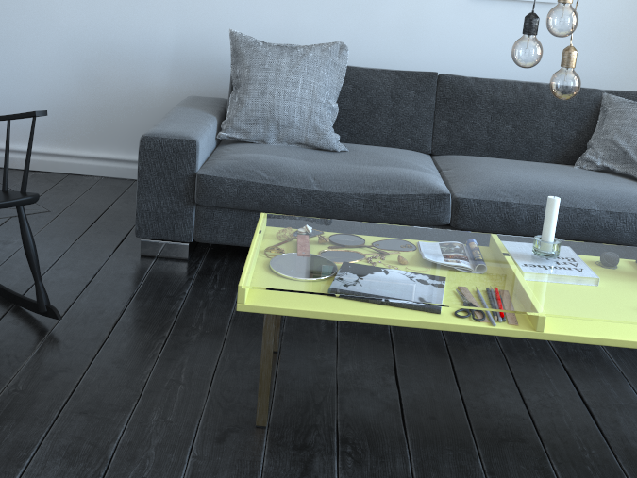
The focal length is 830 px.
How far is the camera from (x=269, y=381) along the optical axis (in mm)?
2085

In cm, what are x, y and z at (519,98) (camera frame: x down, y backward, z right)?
(-63, -372, 90)

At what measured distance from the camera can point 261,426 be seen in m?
2.12

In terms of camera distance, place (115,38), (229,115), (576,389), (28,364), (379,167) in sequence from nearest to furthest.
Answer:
(28,364), (576,389), (379,167), (229,115), (115,38)

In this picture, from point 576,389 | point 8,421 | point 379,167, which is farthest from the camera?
point 379,167

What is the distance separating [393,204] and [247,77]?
90 cm

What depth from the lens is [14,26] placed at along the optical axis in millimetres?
4051

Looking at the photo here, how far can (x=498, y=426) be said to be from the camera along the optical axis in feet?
7.35

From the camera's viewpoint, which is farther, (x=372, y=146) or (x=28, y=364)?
(x=372, y=146)

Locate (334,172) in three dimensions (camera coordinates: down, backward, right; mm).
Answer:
(-260, -3208, 62)

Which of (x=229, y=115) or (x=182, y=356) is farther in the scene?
(x=229, y=115)

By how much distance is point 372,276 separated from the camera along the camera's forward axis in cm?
1133

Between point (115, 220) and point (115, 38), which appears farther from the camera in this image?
point (115, 38)

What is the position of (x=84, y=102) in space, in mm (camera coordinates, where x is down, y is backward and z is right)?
(-696, -4164, -1194)

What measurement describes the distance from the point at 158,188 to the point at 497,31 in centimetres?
193

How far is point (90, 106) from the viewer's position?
13.7 feet

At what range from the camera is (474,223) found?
3084 mm

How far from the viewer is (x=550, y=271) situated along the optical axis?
439 inches

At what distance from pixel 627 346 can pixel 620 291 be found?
30.9ft

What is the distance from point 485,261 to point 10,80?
831 centimetres

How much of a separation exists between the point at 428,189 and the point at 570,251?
875 cm

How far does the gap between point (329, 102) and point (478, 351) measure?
1356mm

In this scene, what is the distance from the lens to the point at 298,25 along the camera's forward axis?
4.02m
